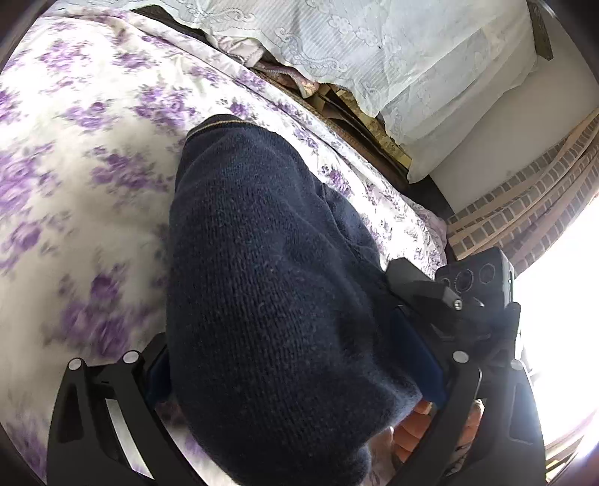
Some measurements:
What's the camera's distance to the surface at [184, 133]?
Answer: I'd say 17.1cm.
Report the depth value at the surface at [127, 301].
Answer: Roughly 9.0cm.
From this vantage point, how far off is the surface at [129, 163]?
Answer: That's 12.5cm.
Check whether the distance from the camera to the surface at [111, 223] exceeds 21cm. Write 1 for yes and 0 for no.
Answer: 0
